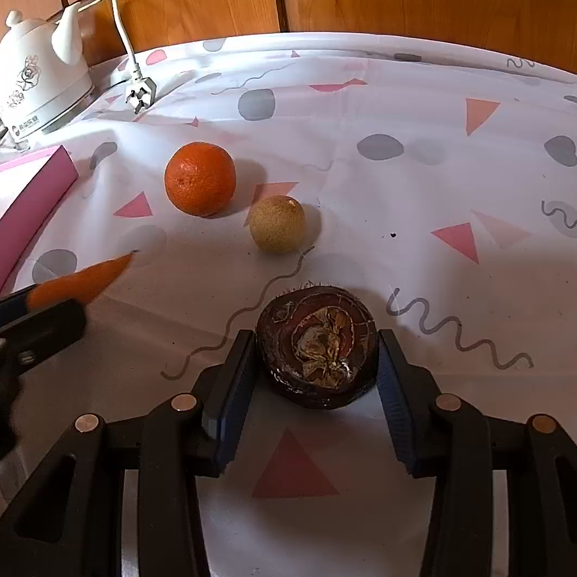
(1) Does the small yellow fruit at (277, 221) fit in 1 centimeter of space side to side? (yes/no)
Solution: no
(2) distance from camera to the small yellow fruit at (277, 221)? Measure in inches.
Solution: 5.7 inches
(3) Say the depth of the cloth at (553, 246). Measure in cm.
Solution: 14.5 centimeters
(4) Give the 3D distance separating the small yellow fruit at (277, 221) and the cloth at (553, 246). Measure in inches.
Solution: 5.6 inches
